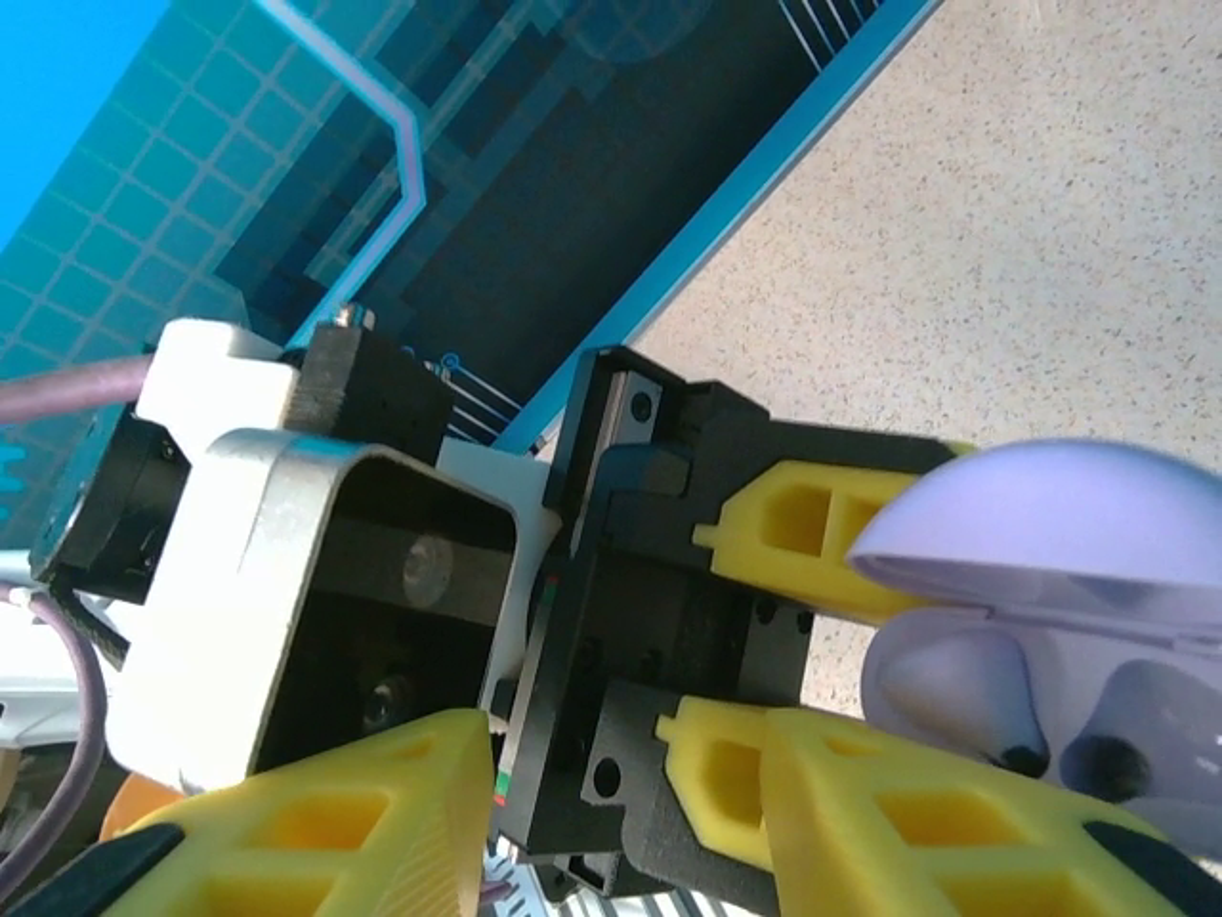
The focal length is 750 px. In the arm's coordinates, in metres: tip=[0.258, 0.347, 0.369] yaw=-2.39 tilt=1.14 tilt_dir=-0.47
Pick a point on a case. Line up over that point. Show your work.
Case: at (1058, 660)
Going straight down, the gripper lands at: (706, 767)
Offset right in the image: about 0.047 m
Offset up in the image: about 0.005 m
Image right, in the arm's axes = (cos(yaw), sin(yaw)) = (cos(-2.39), sin(-2.39)) = (-0.731, -0.683)
Image up, in the arm's axes = (-sin(yaw), cos(yaw)) = (0.683, -0.731)
Move = offset right * image right + offset up * image up = 0.047 * (-0.731, -0.683) + 0.005 * (0.683, -0.731) = (-0.031, -0.036) m
Goal = tip + move = (0.258, 0.347) + (-0.031, -0.036) = (0.227, 0.311) m
Distance to move = sqrt((-0.031)^2 + (-0.036)^2) = 0.048 m
Lined up already (within 0.02 m)? 0.048 >= 0.02, so no
